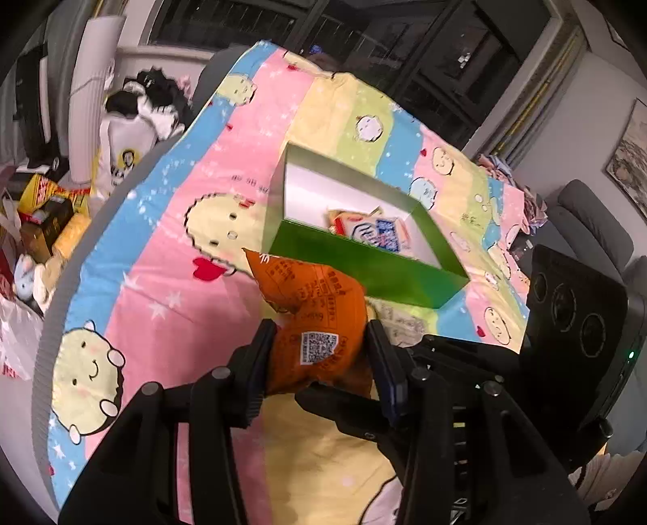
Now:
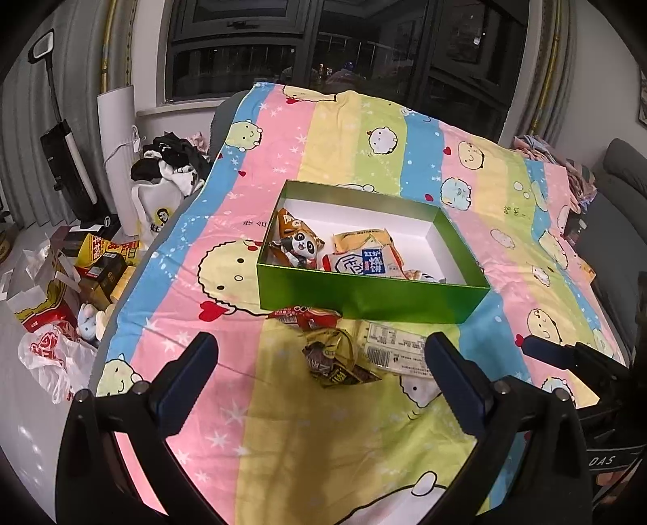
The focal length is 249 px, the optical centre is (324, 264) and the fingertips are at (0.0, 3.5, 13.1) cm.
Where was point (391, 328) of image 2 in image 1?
[387, 305]
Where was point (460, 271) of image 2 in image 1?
[438, 262]
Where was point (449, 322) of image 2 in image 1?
[427, 306]
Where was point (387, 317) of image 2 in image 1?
[379, 295]
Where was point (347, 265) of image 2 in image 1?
[364, 236]
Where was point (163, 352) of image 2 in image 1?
[150, 319]
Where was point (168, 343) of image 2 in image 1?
[155, 307]
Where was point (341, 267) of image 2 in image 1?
[358, 237]
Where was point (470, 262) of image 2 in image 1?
[450, 255]
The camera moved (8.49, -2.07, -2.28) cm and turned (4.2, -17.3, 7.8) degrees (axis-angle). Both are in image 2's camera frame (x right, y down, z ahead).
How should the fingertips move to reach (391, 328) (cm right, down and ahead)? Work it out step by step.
In image 1: (387, 305)
Lens distortion: small
With the camera's turn undone = (387, 305) rotated by (-4.2, 17.3, -7.8) degrees = (486, 315)
Parallax in x = 486 − 391 = 95 px
Pixels from centre = 486 − 324 = 162 px
Depth = (focal length × move right − pixels from centre × move ahead) ÷ parallax = (249 × 8.49 − 162 × (-2.28)) ÷ 95 = (2114.01 − (-369.36)) ÷ 95 = 2483.37 ÷ 95 = 26.1 cm
Right of the camera ≈ 7.4 cm
Down from the camera ≈ 7.1 cm
Offset = (right, down, depth) − fingertips = (7.4, 7.1, 26.1) − (0.0, 3.5, 13.1) = (7.4, 3.6, 13.0) cm
Between the fingers? no
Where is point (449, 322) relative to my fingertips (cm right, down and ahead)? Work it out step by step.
In image 1: (427, 306)
Lens distortion: significant, but it mostly cancels in the depth
With the camera's turn undone = (427, 306) rotated by (-4.2, 17.3, -7.8) degrees = (542, 312)
Parallax in x = 542 − 449 = 93 px
Pixels from centre = 542 − 324 = 218 px
Depth = (focal length × move right − pixels from centre × move ahead) ÷ parallax = (249 × 8.49 − 218 × (-2.28)) ÷ 93 = (2114.01 − (-497.04)) ÷ 93 = 2611.05 ÷ 93 = 28.1 cm
Right of the camera ≈ 15.8 cm
Down from the camera ≈ 7.4 cm
Offset = (right, down, depth) − fingertips = (15.8, 7.4, 28.1) − (0.0, 3.5, 13.1) = (15.8, 3.9, 15.0) cm
Between the fingers? no
